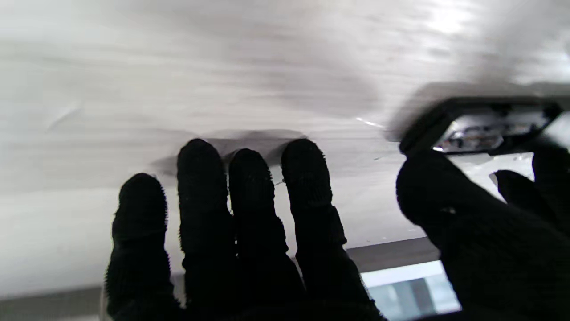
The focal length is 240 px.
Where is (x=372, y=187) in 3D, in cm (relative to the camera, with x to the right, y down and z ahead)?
(6.7, 1.9, 17.9)

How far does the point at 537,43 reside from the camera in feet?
0.258

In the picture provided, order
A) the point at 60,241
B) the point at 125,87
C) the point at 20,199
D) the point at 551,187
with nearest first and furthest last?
1. the point at 125,87
2. the point at 20,199
3. the point at 551,187
4. the point at 60,241

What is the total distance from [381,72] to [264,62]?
0.127 feet

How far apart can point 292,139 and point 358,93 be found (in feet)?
0.100

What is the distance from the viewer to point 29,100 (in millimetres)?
65

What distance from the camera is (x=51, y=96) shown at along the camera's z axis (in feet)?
0.213

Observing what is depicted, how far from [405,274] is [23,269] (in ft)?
1.906

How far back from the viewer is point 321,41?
0.065 m

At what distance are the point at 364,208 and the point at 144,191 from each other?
188 millimetres

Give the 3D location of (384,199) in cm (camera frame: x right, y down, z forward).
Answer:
(9.0, 3.3, 21.3)

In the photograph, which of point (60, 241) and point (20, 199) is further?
point (60, 241)

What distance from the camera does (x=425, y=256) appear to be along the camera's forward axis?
0.523 metres

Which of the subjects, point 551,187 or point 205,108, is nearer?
point 205,108

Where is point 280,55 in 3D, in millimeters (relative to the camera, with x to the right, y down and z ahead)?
(0, -29, 67)

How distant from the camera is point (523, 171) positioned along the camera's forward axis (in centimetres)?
21.1

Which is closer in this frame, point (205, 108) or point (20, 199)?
point (205, 108)

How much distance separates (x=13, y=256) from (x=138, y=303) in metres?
0.184

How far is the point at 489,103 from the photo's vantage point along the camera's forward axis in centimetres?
9.6

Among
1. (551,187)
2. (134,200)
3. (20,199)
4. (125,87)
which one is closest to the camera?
(125,87)

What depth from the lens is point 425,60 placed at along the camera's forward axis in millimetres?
77

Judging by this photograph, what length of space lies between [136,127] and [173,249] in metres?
0.195

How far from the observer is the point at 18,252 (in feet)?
0.555
